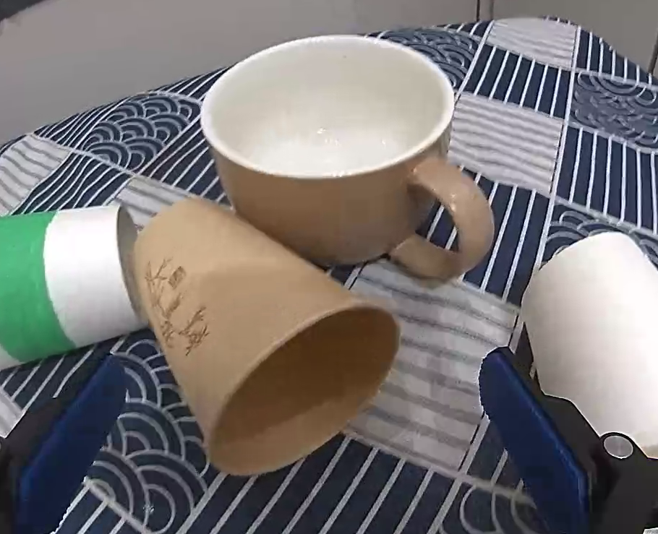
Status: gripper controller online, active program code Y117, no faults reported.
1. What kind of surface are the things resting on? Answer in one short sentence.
They are resting on a navy and white patterned cloth.
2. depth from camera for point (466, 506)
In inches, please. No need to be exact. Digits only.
5
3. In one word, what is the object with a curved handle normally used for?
Drinking
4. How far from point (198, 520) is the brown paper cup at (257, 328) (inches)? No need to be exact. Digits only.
3
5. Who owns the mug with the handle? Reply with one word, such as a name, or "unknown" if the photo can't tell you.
Unknown
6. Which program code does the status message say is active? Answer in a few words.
Program code Y117
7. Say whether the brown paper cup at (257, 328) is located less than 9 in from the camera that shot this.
Yes
